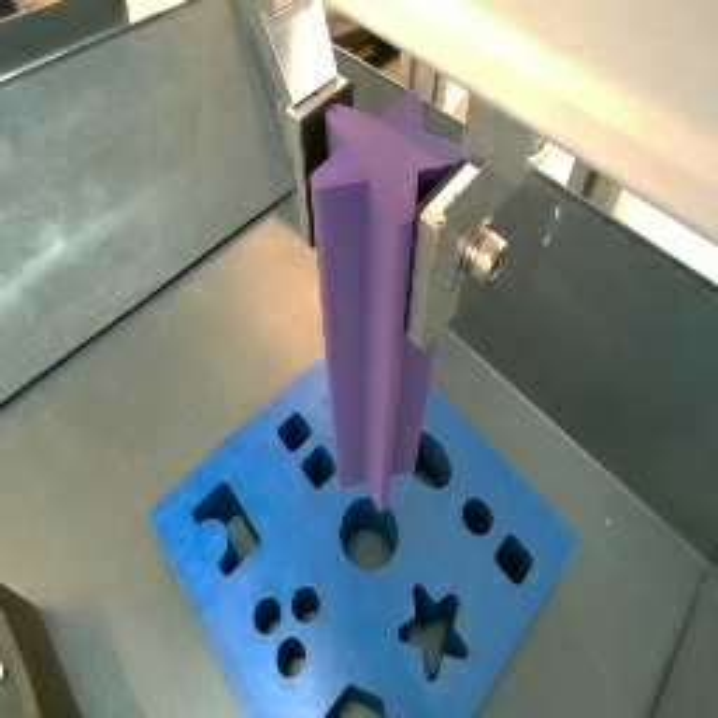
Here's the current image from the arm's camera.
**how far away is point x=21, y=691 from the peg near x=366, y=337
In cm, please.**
Approximately 29.0 centimetres.

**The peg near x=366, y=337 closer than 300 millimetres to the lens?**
Yes.

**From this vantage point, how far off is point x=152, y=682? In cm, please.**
Approximately 32.2 centimetres.

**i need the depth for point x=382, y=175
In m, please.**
Approximately 0.118 metres.

